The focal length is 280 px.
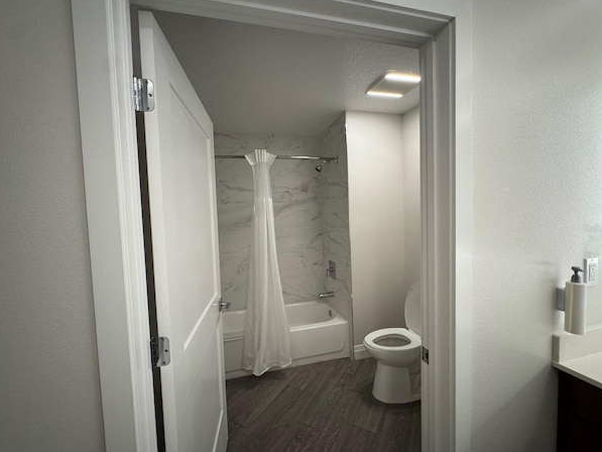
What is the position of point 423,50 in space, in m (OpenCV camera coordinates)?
(0.42, -0.60, 0.97)

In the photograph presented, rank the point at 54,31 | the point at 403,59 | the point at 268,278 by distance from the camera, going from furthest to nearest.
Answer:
1. the point at 268,278
2. the point at 403,59
3. the point at 54,31

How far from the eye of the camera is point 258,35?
1381 millimetres

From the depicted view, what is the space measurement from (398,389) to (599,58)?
211cm

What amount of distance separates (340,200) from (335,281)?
910 millimetres

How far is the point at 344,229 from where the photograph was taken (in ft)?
8.88

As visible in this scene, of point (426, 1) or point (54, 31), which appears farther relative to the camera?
point (426, 1)

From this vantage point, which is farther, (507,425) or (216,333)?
(216,333)

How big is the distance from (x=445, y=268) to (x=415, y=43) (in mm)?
772

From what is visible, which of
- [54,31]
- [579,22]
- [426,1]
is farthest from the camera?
[579,22]

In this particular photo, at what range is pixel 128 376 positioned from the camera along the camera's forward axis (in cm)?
65

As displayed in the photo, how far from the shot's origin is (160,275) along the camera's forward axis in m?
0.79

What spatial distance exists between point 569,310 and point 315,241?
2443 mm

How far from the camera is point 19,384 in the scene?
61cm

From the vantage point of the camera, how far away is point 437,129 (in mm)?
923

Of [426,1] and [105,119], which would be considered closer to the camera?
[105,119]

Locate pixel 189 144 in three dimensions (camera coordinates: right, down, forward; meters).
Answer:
(-0.44, -0.32, 1.10)

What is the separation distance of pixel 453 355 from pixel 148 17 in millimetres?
1351

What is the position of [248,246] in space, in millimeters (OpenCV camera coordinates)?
(-596, 236, 3184)

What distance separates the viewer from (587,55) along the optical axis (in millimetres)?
1069

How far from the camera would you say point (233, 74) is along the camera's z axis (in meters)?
1.75

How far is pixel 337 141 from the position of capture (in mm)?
2772

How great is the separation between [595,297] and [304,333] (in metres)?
1.99
